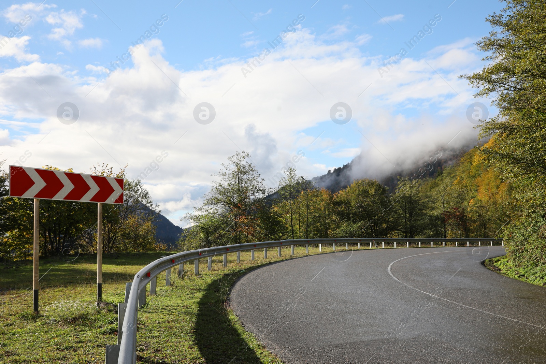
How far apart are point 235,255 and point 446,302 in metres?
14.8

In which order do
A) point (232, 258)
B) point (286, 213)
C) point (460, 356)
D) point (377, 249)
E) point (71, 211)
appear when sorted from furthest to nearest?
point (286, 213) → point (377, 249) → point (71, 211) → point (232, 258) → point (460, 356)

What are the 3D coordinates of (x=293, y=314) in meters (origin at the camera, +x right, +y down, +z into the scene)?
(0.39, 2.53, 6.97)

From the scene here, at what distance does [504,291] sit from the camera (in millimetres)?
10000

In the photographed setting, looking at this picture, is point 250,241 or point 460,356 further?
point 250,241

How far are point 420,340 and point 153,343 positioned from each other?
3.87 m

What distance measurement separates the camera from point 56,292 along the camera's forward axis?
9.11m

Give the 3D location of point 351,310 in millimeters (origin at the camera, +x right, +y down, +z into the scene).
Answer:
(1580, 2573, 7328)

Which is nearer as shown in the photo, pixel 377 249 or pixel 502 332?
pixel 502 332

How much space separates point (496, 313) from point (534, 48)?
402 inches

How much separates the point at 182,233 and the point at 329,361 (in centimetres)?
3026

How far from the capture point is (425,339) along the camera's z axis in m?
5.50

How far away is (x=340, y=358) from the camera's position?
4730mm

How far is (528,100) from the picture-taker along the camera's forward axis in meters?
13.3

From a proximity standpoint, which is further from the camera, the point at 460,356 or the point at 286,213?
the point at 286,213

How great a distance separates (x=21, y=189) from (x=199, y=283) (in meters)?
5.25

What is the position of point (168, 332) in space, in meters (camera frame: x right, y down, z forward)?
(-1.61, 2.32, 5.63)

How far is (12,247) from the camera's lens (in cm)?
2509

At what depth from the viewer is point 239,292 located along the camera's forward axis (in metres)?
9.40

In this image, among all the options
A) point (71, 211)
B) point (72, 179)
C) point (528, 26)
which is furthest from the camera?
point (71, 211)

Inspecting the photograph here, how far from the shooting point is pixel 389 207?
65.7 meters

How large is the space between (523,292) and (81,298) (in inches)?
449

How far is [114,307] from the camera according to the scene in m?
6.98
